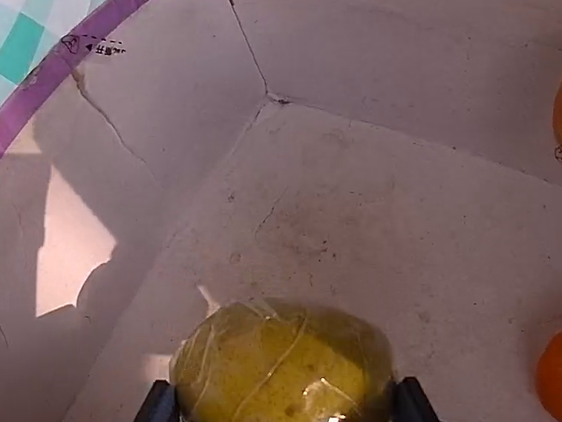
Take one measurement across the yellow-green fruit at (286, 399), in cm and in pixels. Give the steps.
Real size ≈ 5.5 cm
Opposite edges: (173, 381), (388, 417)
Size in the image = √((388 - 173)² + (417 - 381)²) = 218 px
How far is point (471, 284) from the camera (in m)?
0.191
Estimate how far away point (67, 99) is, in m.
0.167
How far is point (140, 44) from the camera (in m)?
0.182
